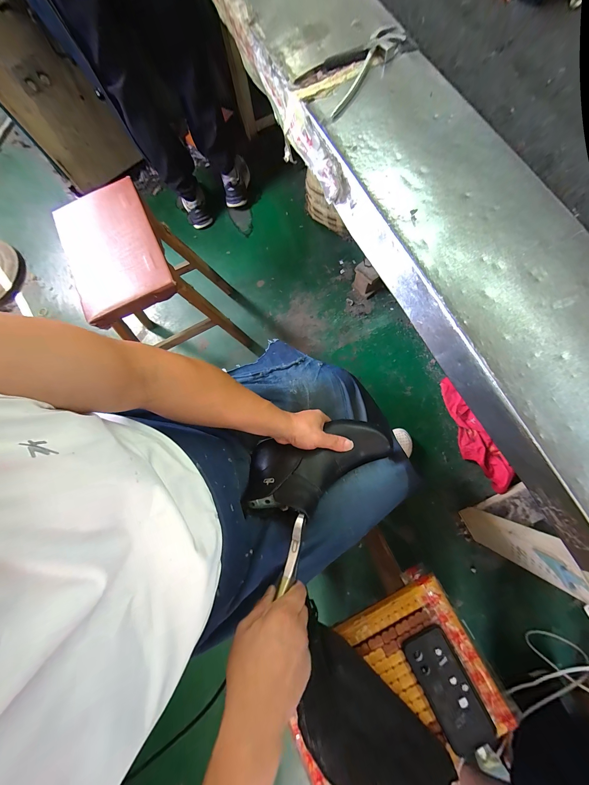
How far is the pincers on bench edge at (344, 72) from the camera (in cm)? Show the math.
Edge pixels: (308, 101), (389, 26)
Actual size ≈ 20.0 cm
Size in pixels = sqrt((389 - 308)^2 + (101 - 26)^2) = 110 px
Focal length ≈ 260 px
Distance = focal length * actual size / size in pixels = 260 * 20.0 / 110 = 47.3 cm
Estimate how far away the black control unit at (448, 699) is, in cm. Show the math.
Edge pixels: (418, 632), (479, 747)
Actual size ≈ 22.8 cm
Size in pixels = sqrt((479 - 418)^2 + (747 - 632)^2) = 130 px
Distance = focal length * actual size / size in pixels = 260 * 22.8 / 130 = 45.6 cm
